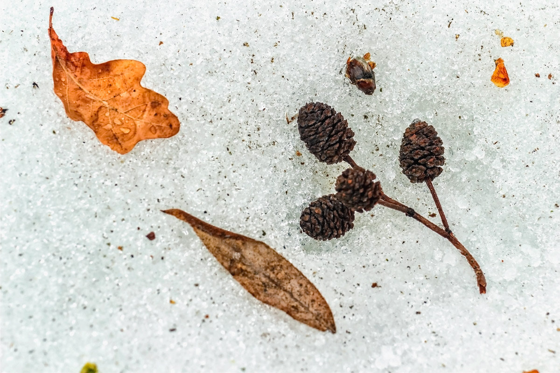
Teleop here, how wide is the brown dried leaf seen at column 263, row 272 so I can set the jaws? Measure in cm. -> 1.2 centimeters
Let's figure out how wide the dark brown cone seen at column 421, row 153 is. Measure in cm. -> 1.1 centimeters
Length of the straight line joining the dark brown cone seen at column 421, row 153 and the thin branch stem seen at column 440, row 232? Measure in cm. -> 2.2 centimeters
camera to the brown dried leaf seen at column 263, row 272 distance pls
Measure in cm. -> 11.6 centimeters
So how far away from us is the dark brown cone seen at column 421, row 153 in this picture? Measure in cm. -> 11.6 centimeters
